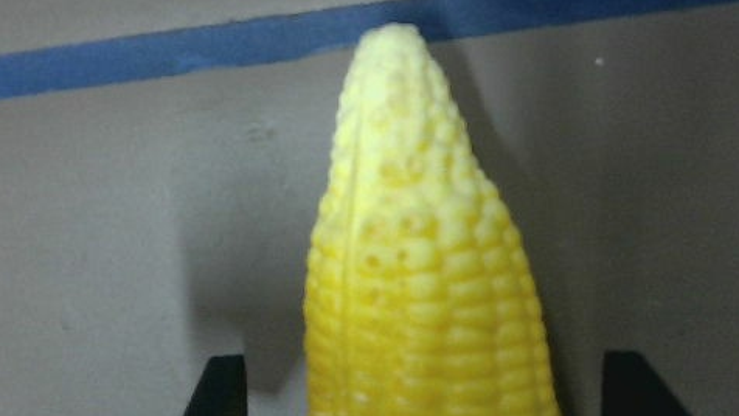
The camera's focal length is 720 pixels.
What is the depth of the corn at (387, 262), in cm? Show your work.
Physical size ≈ 3.9 cm
Edge pixels: (308, 265), (523, 258)
Size in the image = √((523 − 308)² + (265 − 258)²) = 215 px
Depth = focal length × physical size ÷ size in the image = 720 × 3.9 ÷ 215 = 13.1 cm
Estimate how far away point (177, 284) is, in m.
0.161
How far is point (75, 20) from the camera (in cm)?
16.0
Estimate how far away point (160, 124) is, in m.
0.159
